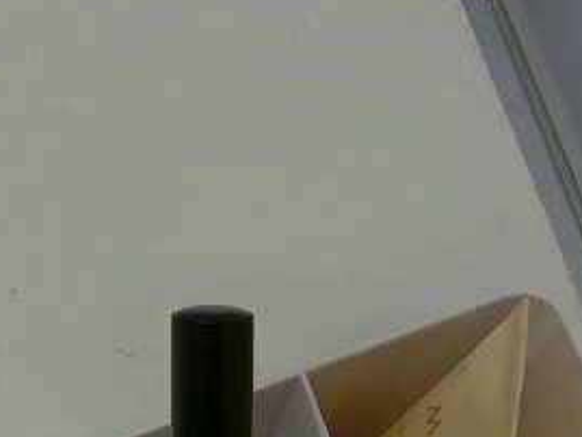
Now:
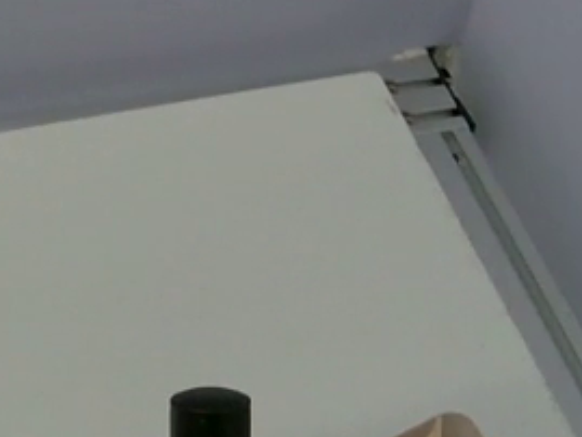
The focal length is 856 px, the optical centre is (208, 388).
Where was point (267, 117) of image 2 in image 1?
out of view
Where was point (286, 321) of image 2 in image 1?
[269, 165]
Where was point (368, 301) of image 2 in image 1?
[371, 153]
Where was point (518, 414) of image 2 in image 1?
hidden
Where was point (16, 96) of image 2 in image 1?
out of view
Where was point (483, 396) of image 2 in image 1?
[497, 285]
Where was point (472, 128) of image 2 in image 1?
out of view
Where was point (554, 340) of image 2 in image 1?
[580, 228]
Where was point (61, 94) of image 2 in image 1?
out of view
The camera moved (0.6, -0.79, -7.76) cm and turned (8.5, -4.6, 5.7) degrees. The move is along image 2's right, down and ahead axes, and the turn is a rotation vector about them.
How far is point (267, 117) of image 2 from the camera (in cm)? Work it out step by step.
Match in image 1: out of view, so can't triangulate
Estimated depth ≈ 49.2 cm
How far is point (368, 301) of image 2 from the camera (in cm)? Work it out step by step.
Match in image 1: (371, 153)
Lens distortion: small
Without the rotation = (371, 153) rotated by (-8.5, 4.6, -5.7) degrees = (420, 264)
Parallax in x = 420 − 368 = 52 px
Pixels from centre = 420 − 208 = 212 px
Depth = (focal length × move right − pixels from centre × move ahead) / parallax = (856 × 0.6 − 212 × (-7.76)) / 52 = (513.6 − (-1645.12)) / 52 = 2158.72 / 52 = 41.5 cm
